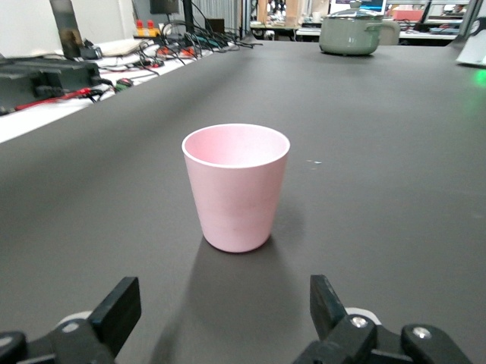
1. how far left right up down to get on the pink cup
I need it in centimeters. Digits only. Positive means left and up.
[-0.5, 4.6]
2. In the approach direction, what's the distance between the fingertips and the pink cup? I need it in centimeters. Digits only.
3.7
